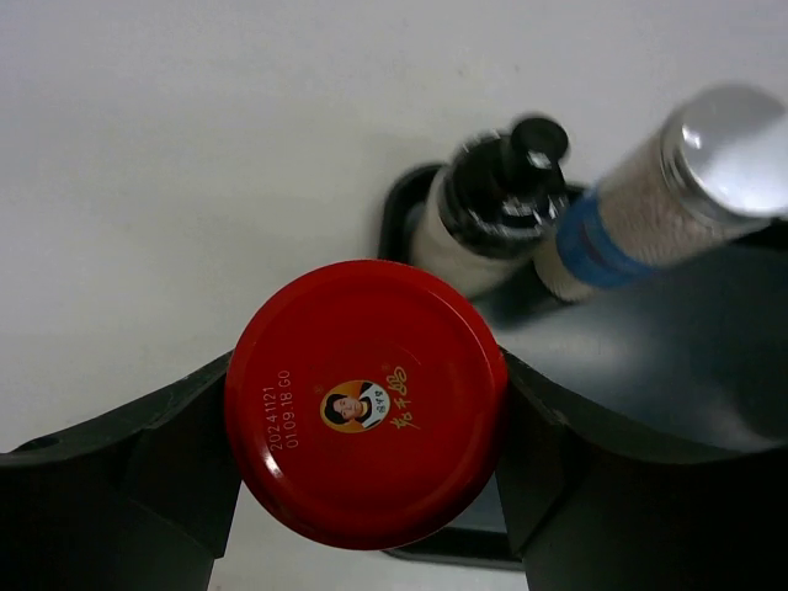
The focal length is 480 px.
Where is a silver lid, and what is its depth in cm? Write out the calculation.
Location: (723, 140)
Edge pixels: (725, 85), (725, 222)
Span in the image = 222 - 85 = 137 px
Physical span ≈ 5.6 cm
Distance from the camera = focal length × physical span / span in the image = 480 × 5.6 / 137 = 19.6 cm
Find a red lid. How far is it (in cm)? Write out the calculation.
Location: (367, 372)
Edge pixels: (365, 261), (365, 548)
Span in the image = 548 - 261 = 287 px
Physical span ≈ 6.4 cm
Distance from the camera = focal length × physical span / span in the image = 480 × 6.4 / 287 = 10.7 cm
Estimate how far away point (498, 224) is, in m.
0.213
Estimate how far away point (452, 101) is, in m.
0.353
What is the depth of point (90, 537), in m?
0.067
